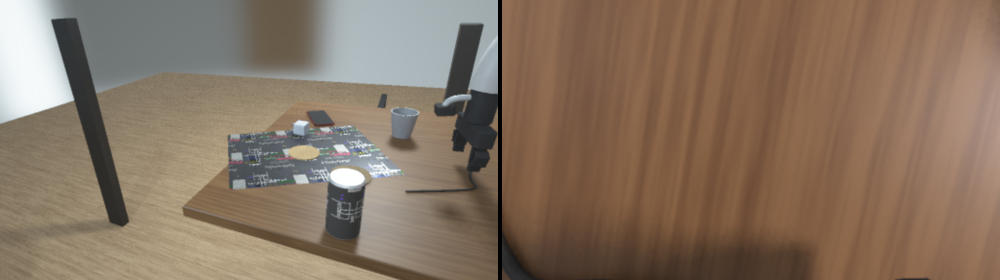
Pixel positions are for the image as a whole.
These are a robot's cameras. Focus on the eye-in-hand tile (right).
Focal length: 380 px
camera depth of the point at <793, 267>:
15.4 centimeters
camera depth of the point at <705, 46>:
14.5 centimeters
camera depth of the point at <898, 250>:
15.5 centimeters
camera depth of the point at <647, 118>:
14.7 centimeters
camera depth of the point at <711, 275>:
15.4 centimeters
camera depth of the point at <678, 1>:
14.3 centimeters
